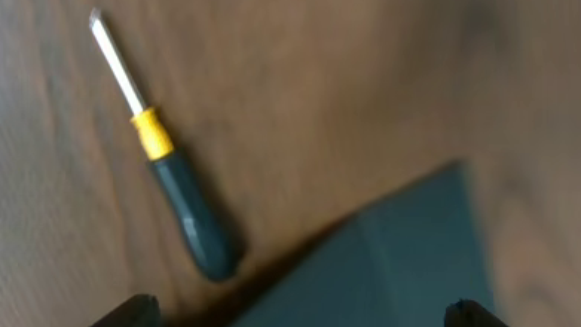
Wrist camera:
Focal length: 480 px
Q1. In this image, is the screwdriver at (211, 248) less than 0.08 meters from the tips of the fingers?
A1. Nope

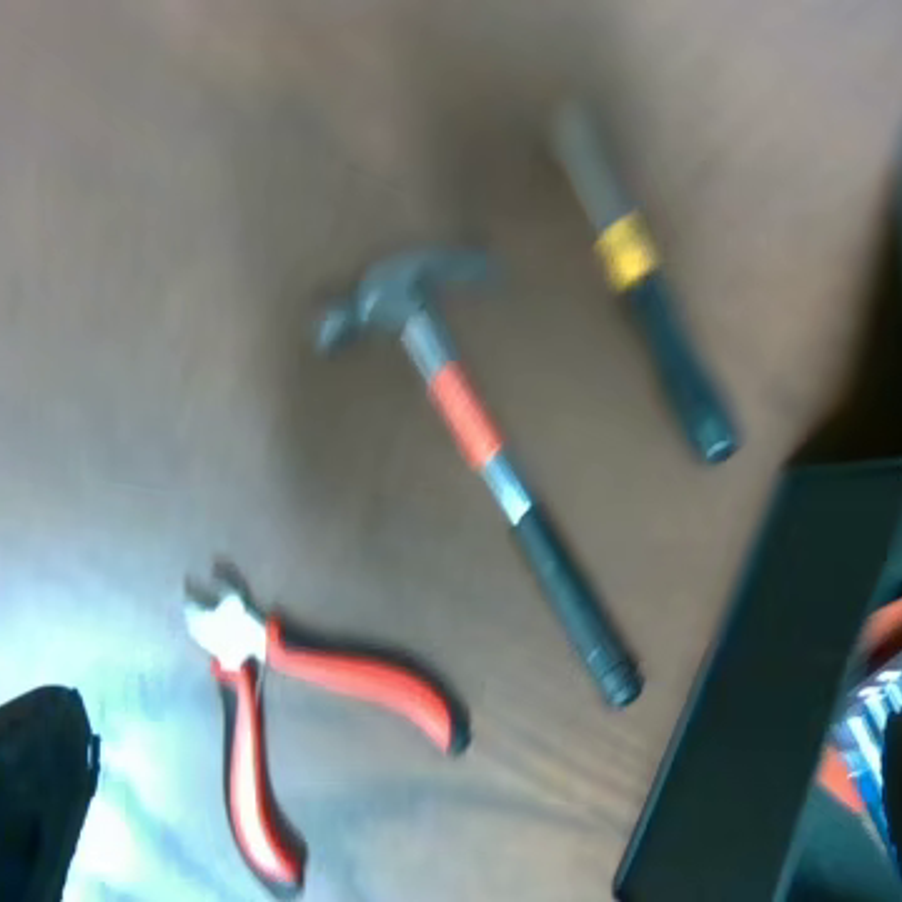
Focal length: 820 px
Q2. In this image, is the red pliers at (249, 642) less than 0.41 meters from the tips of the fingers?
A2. Yep

